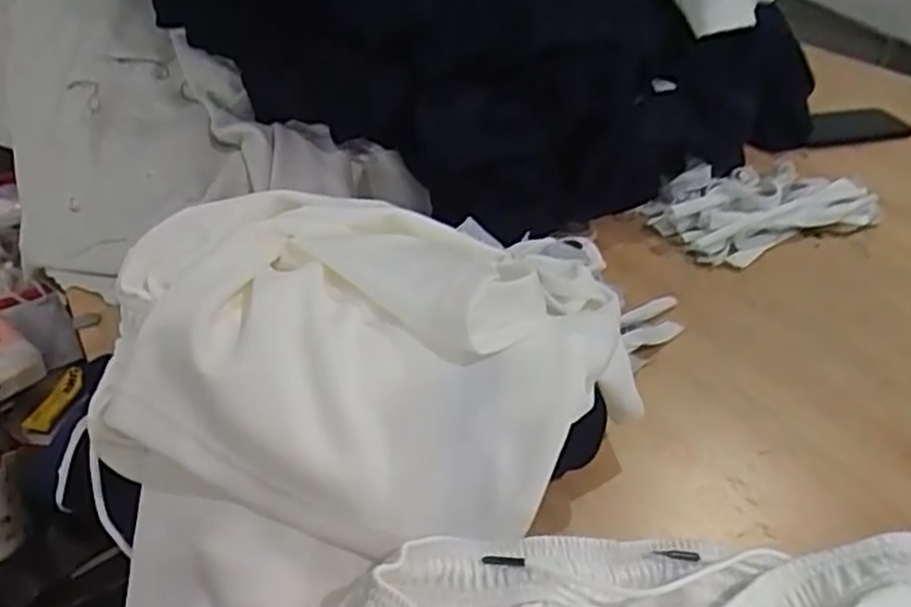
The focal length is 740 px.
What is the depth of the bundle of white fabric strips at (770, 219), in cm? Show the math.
Edges: (638, 213), (878, 205)
True span ≈ 25.4 cm
Apparent span = √((878 − 638)² + (213 − 205)²) = 240 px
Depth = focal length × true span / apparent span = 740 × 25.4 / 240 = 78.3 cm
